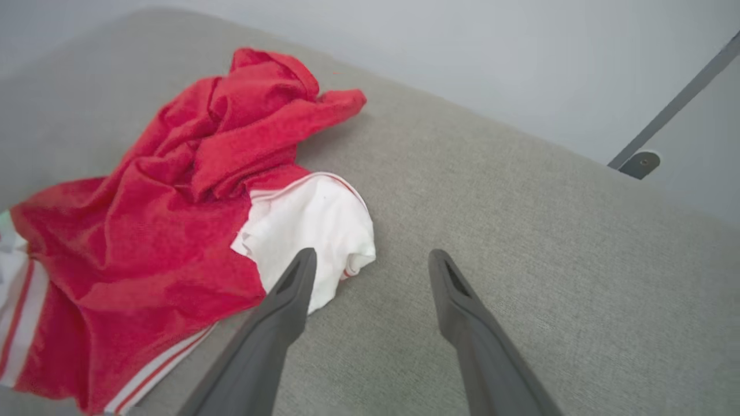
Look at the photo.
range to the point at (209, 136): 23 cm.
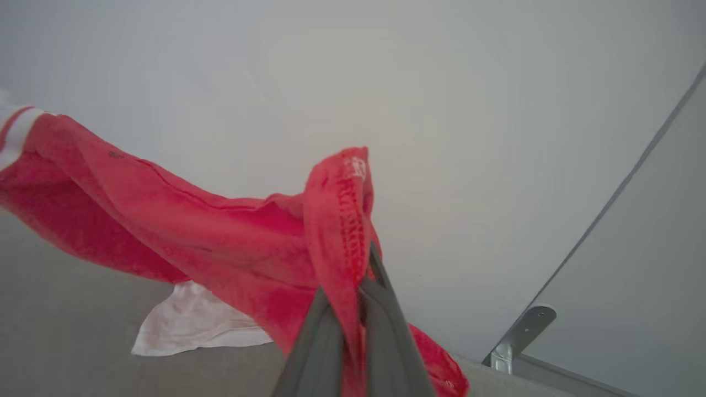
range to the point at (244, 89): 35 cm.
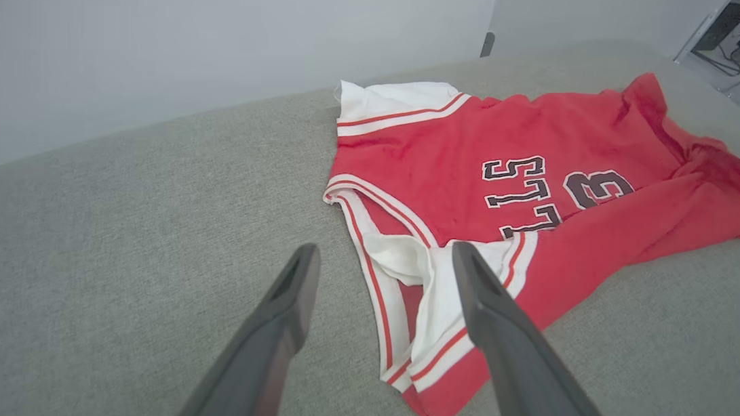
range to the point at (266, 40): 50 cm.
